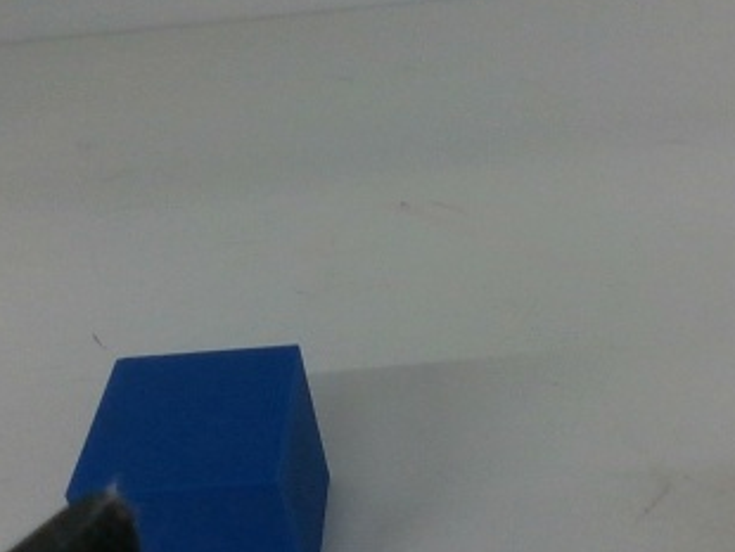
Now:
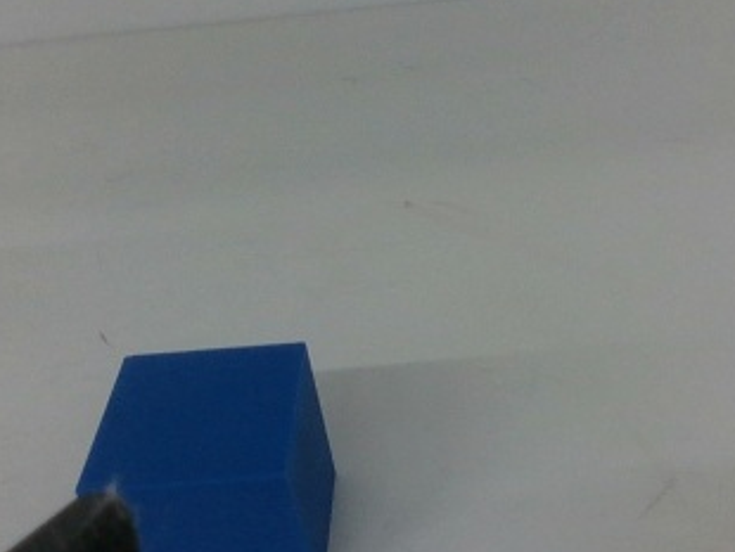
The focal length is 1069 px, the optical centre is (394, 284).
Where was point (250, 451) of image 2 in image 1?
[242, 454]
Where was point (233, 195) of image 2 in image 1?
[228, 195]
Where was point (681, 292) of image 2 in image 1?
[678, 293]
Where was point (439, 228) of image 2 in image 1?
[435, 229]
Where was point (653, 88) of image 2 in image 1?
[650, 88]
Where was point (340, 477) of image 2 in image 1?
[334, 480]
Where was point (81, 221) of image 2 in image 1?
[75, 222]
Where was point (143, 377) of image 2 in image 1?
[135, 380]
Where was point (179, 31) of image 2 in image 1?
[174, 31]
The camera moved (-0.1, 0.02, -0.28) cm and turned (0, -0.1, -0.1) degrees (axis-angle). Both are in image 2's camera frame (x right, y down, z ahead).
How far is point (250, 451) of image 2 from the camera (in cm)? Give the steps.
Match in image 1: (242, 454)
Lens distortion: small
With the camera's turn undone = (242, 454) rotated by (0, 0.1, 0.1) degrees = (244, 454)
Disparity in x = 244 - 250 = -6 px, too small to triangulate
Estimated depth ≈ 25.5 cm
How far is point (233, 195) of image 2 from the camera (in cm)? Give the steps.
Match in image 1: (228, 195)
Lens distortion: small
With the camera's turn undone = (228, 195) rotated by (0, 0.1, 0.1) degrees = (230, 195)
Disparity in x = 230 - 233 = -3 px, too small to triangulate
Estimated depth ≈ 46.8 cm
